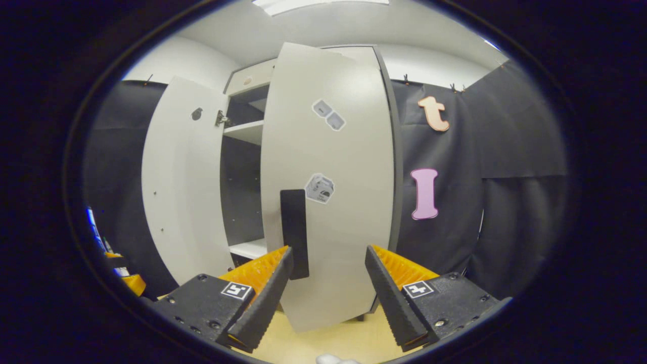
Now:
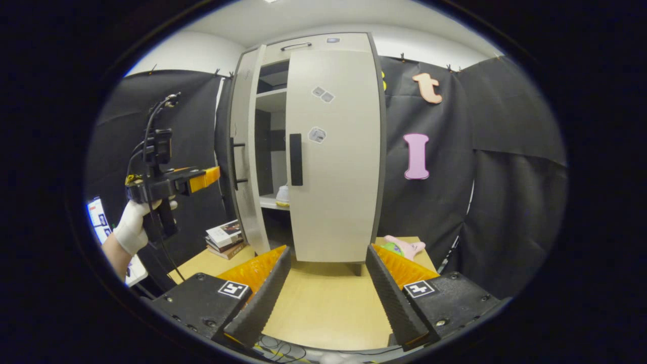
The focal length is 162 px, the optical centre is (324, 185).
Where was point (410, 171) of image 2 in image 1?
[418, 211]
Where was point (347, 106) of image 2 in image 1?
[353, 143]
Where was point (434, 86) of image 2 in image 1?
[441, 111]
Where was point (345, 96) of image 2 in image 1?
[351, 129]
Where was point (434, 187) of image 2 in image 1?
[443, 223]
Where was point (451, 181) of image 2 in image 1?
[460, 215]
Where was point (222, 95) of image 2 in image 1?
hidden
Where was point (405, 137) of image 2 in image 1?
[413, 174]
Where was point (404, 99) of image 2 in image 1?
[410, 129]
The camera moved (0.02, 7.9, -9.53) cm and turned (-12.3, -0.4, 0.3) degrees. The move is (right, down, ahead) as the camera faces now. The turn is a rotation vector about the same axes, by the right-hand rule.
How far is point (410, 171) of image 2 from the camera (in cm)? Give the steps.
Match in image 1: (418, 211)
Lens distortion: too large to triangulate
Depth ~ 89.0 cm
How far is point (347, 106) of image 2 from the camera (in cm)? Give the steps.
Match in image 1: (353, 143)
Lens distortion: too large to triangulate
Depth ~ 37.6 cm
